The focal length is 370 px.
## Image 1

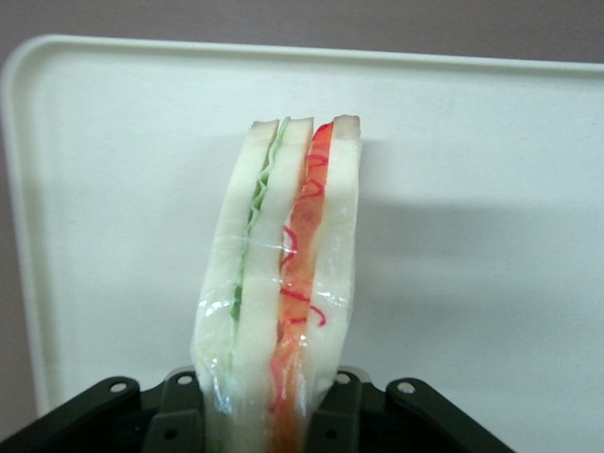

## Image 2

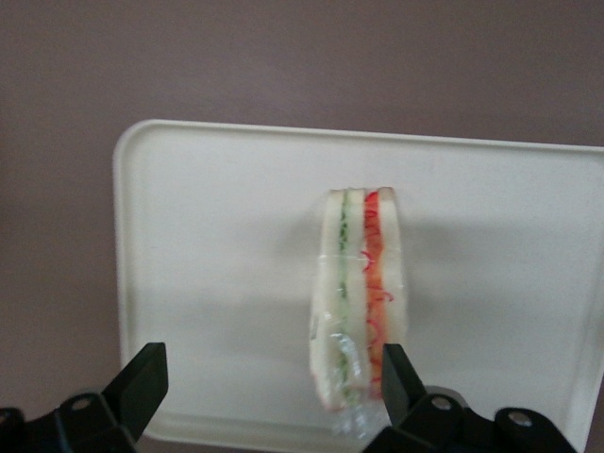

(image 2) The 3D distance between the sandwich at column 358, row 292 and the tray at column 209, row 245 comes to 13 centimeters.
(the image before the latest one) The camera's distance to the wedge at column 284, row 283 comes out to 11 centimeters.
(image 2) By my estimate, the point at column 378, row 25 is 25 centimeters from the camera.
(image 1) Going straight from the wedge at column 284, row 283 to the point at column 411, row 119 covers 12 centimeters.
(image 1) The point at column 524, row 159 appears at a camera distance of 19 centimeters.
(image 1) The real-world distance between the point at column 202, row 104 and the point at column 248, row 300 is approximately 13 centimeters.
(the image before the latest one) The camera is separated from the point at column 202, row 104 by 19 centimeters.
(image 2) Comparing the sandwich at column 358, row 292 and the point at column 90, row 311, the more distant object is the point at column 90, row 311.
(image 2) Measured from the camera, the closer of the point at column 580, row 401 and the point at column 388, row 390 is the point at column 388, row 390.
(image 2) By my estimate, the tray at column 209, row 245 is 29 centimeters from the camera.
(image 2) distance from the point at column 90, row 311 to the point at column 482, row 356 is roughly 33 centimeters
